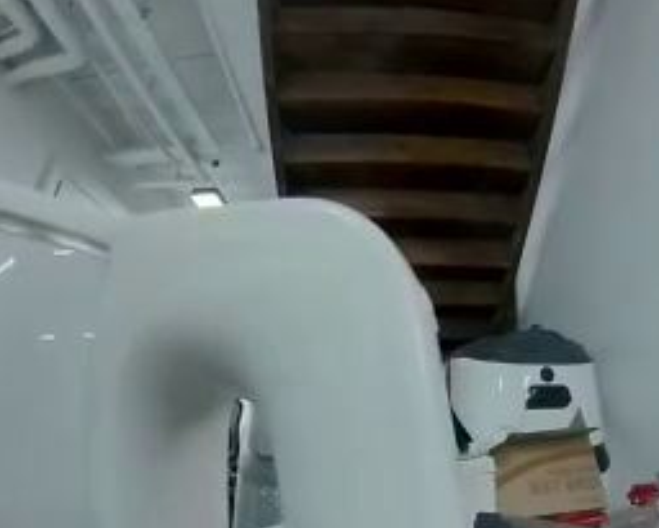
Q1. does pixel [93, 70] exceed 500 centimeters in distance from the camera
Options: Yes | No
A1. No

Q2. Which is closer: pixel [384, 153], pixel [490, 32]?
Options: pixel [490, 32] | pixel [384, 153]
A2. pixel [490, 32]

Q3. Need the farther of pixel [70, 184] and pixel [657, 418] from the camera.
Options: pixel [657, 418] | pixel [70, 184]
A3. pixel [70, 184]

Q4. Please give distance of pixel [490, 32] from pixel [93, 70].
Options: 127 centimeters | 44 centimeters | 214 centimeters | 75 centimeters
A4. 214 centimeters

